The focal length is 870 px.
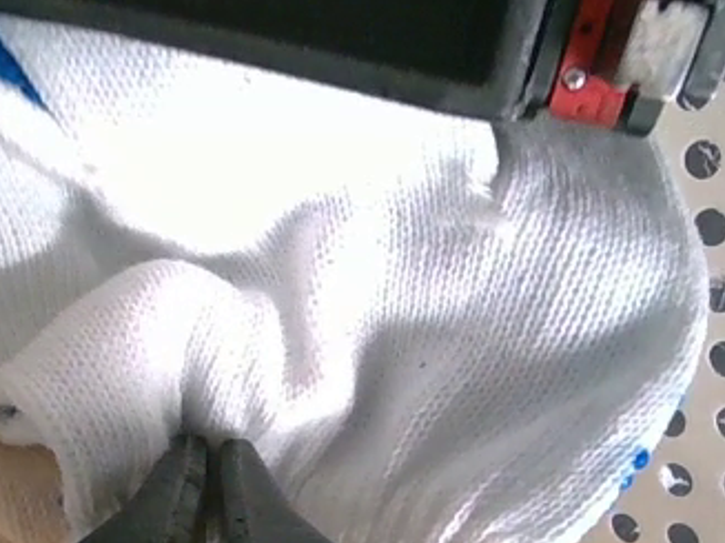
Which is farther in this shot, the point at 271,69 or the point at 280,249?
the point at 280,249

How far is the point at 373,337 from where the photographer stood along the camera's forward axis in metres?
0.149

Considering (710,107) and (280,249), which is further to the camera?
(710,107)

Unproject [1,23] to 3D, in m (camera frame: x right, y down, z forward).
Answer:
(-0.052, -0.036, 0.122)

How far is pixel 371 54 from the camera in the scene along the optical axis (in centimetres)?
10.4

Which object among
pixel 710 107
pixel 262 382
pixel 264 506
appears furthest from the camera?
pixel 710 107

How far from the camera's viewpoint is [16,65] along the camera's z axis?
0.408 ft

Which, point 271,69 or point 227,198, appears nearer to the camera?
point 271,69

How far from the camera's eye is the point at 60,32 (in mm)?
125

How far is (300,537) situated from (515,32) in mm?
59

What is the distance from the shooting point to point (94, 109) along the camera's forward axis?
0.129 m

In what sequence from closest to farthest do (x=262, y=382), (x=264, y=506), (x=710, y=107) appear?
(x=264, y=506) < (x=262, y=382) < (x=710, y=107)

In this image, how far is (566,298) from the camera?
150 millimetres

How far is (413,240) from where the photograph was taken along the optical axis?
15.2cm

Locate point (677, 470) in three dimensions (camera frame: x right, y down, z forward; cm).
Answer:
(7.4, 4.8, 21.9)

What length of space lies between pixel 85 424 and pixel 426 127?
0.246 ft

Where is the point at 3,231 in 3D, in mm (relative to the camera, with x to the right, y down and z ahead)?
(-53, -6, 124)

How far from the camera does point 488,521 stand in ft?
0.449

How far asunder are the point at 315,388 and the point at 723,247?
0.358 feet

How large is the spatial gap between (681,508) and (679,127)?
0.294 feet

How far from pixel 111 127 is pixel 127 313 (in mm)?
29

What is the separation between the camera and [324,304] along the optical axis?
0.472 feet

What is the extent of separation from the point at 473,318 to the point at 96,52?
0.074m
